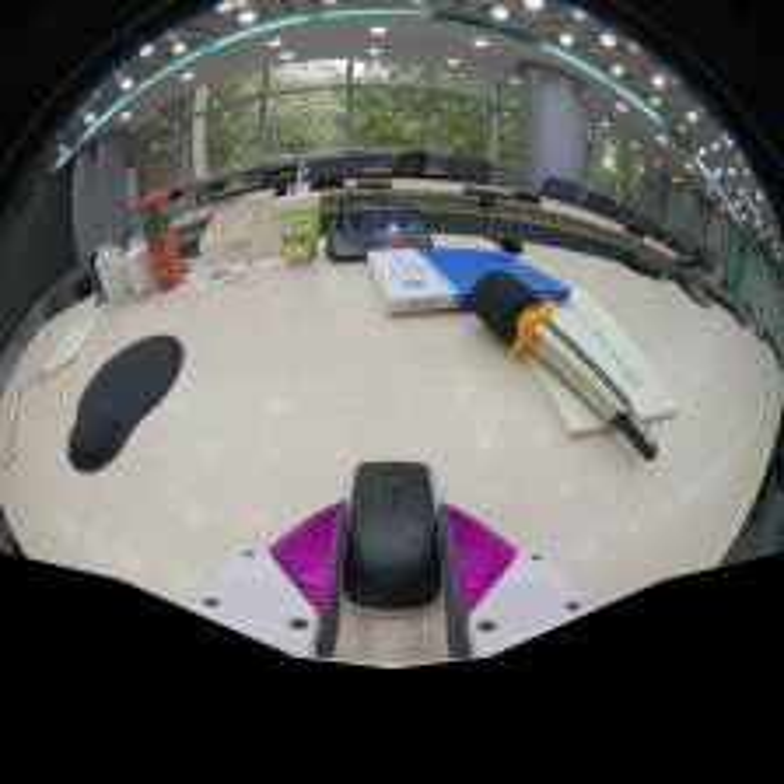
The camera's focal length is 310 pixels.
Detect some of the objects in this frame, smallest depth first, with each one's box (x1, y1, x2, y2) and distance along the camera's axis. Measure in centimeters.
microphone with foam cover: [472, 270, 658, 462]; 30.0 cm
pale green notebook: [528, 287, 679, 434]; 38.1 cm
blue and white book: [368, 248, 570, 315]; 40.9 cm
green and white carton: [270, 192, 322, 266]; 43.5 cm
white cardboard box: [200, 192, 280, 266]; 55.9 cm
black office chair: [392, 150, 427, 178]; 221.5 cm
black office chair: [444, 154, 490, 186]; 240.1 cm
black office chair: [539, 178, 581, 206]; 243.4 cm
black office chair: [581, 192, 623, 220]; 257.9 cm
black office chair: [245, 164, 276, 186]; 310.5 cm
black office chair: [354, 154, 392, 178]; 359.9 cm

